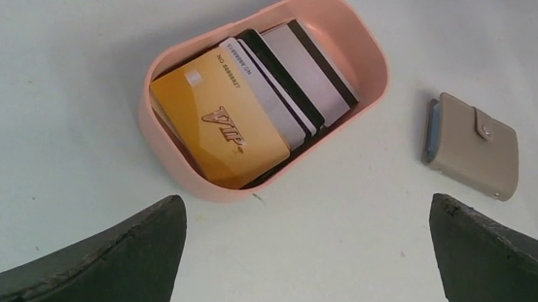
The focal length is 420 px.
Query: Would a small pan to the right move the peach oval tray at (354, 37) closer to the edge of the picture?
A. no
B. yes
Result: A. no
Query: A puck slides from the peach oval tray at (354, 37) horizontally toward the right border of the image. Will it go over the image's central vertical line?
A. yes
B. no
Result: B. no
